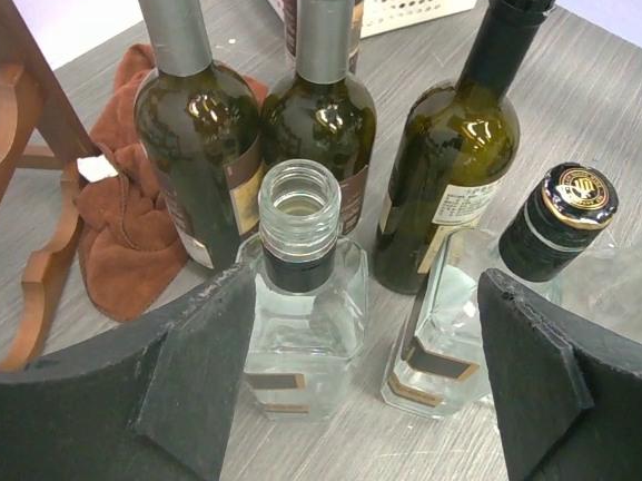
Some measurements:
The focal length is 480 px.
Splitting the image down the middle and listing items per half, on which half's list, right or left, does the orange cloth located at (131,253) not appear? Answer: Right
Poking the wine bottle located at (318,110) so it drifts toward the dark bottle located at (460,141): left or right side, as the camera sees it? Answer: Left
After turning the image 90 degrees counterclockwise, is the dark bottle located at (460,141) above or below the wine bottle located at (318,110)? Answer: Above
